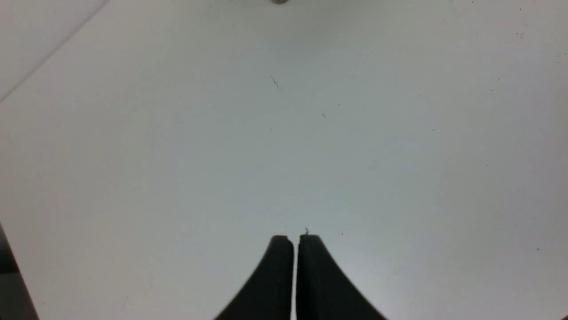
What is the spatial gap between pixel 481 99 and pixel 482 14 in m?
0.087

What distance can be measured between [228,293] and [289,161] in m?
0.150

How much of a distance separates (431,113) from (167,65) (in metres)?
0.311

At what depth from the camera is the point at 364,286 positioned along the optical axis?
374 mm

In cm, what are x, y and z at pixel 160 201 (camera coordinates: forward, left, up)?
(45.7, 14.2, -4.2)

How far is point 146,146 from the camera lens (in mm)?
477

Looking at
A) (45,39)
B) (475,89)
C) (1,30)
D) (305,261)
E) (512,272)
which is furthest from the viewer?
(45,39)

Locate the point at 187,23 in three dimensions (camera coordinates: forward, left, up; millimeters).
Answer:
(491, 121, 172)

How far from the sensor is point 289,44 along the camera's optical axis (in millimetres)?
445

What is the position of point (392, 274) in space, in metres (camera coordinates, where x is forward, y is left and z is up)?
(0.369, -0.098, -0.101)

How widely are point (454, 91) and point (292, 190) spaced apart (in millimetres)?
183

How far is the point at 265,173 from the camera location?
16.75 inches

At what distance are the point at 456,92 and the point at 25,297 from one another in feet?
2.108

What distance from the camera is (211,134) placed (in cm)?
45.3

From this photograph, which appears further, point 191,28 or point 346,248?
point 191,28

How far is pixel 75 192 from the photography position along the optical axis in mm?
497

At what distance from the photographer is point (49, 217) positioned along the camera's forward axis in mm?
503

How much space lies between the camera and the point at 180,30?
493 mm

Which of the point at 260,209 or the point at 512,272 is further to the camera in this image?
the point at 260,209

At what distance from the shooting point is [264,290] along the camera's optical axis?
3.30 inches

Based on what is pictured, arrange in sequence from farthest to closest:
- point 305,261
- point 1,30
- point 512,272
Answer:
point 1,30
point 512,272
point 305,261

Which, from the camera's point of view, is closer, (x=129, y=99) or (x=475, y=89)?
(x=475, y=89)

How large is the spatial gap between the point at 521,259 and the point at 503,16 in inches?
8.87
